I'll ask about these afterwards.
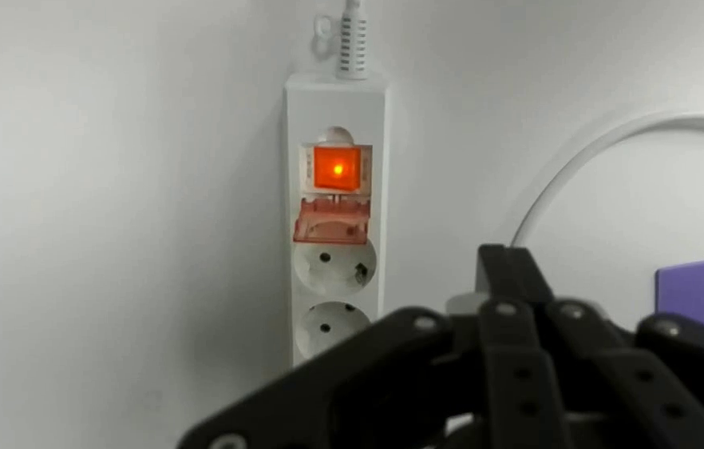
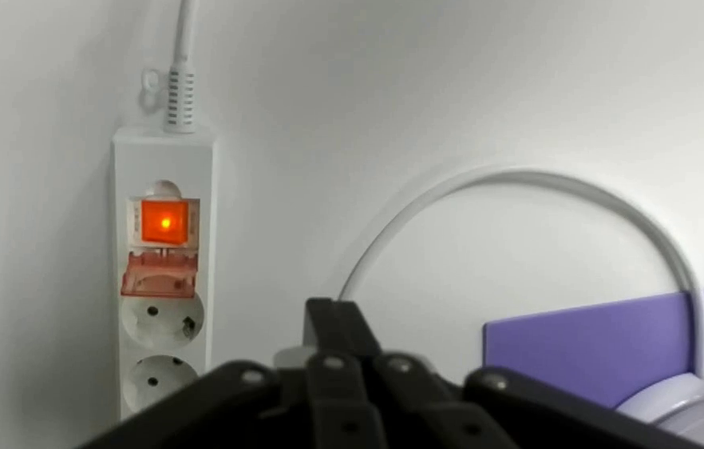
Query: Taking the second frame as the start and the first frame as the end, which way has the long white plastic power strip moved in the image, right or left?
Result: right
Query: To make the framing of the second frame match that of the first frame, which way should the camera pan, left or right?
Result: left
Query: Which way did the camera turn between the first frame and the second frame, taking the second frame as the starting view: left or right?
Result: left
